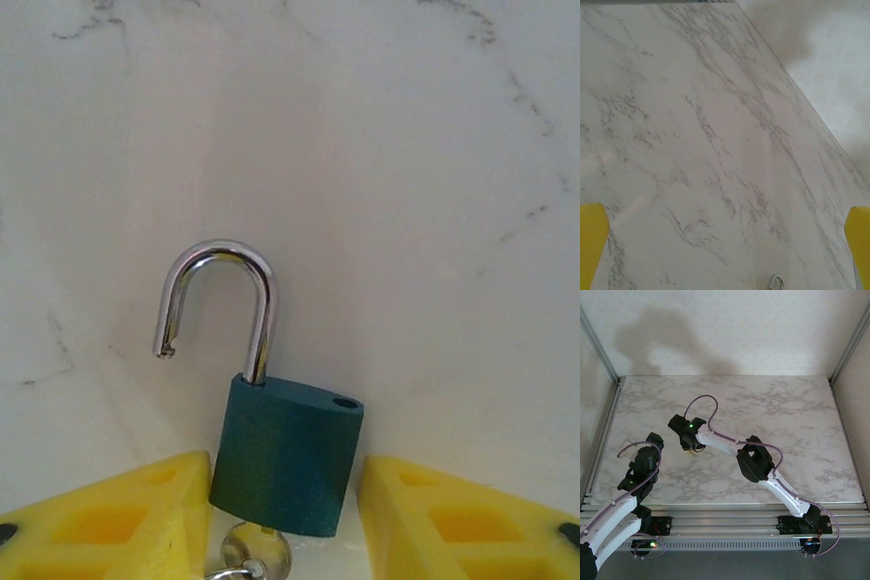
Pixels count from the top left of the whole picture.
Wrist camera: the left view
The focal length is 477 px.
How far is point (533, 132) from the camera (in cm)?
8.4
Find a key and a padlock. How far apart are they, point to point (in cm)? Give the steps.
Key: at (250, 550), depth: about 9.5 cm
Padlock: at (286, 452), depth: about 8.3 cm
Gap in the image plane: about 2.5 cm
Depth gap = 9.5 - 8.3 = 1.2 cm
Distance = sqrt(gap in the image plane^2 + depth gap^2) = sqrt(2.5^2 + 1.2^2) = 2.8 cm
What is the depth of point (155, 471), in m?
0.081
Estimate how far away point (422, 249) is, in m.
0.088
